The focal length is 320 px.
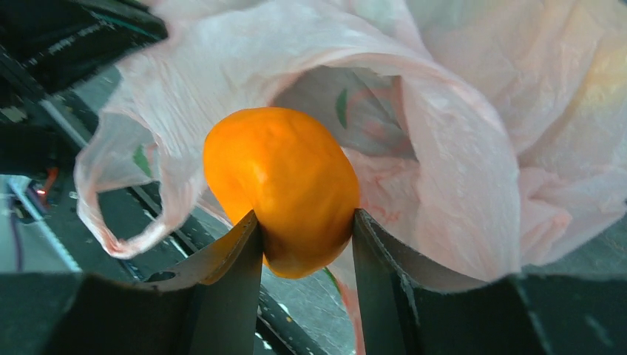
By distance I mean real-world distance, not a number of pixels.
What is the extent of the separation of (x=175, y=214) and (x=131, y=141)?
0.090 metres

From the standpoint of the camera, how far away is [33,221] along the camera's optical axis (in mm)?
407

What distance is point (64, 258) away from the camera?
1.265 feet

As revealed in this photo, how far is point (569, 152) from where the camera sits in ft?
0.736

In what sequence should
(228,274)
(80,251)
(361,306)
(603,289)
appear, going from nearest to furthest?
1. (603,289)
2. (228,274)
3. (361,306)
4. (80,251)

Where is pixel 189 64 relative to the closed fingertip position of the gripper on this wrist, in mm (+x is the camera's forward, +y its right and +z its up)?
(57, -78, 91)

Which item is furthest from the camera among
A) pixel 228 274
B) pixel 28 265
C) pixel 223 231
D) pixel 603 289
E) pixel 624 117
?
pixel 28 265

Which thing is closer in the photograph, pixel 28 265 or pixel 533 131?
pixel 533 131

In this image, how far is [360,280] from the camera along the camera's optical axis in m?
0.126

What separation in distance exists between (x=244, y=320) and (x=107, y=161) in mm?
224

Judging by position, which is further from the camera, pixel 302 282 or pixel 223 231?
pixel 223 231

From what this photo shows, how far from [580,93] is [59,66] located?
13.37 inches

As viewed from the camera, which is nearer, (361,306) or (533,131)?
(361,306)

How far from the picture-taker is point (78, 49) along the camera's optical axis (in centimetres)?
18.4

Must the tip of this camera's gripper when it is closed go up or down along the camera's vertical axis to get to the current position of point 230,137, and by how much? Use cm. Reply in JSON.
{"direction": "up", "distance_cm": 3.4}

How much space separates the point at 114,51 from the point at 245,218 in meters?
0.152

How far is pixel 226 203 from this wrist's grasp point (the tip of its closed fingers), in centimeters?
4.0

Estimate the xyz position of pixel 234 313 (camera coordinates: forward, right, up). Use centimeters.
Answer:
(8.7, -2.1, -3.7)

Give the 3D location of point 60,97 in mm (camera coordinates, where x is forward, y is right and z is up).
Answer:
(407, -325, 105)

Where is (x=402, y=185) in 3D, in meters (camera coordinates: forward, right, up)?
(0.242, 0.069, -0.005)

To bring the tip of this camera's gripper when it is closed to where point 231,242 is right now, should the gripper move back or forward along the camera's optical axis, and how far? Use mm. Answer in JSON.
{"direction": "back", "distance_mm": 50}

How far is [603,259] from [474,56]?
17.0 centimetres

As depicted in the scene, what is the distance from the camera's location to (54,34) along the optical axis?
0.173 m

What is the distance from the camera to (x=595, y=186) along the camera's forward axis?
217 millimetres

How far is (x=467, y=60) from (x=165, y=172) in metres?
0.248

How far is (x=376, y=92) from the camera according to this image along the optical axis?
0.886 ft

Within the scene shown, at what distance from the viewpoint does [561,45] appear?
229mm
